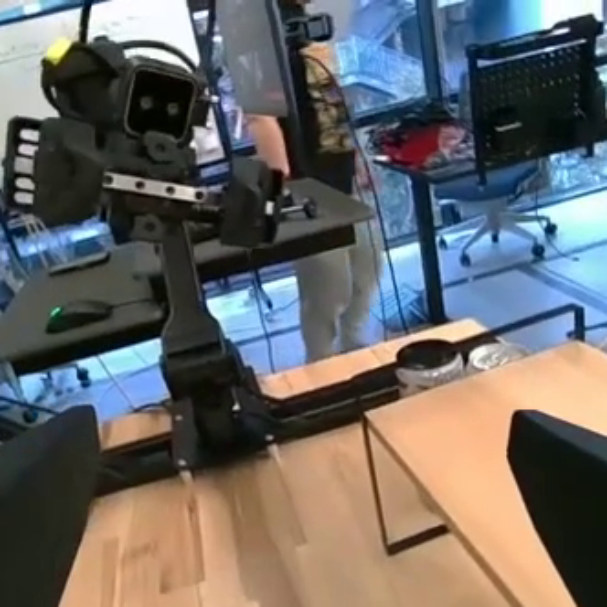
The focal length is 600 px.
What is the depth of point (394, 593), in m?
0.49
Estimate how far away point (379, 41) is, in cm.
341.2
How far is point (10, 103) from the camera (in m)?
3.16
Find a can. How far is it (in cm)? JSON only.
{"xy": [428, 362], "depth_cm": 51.2}
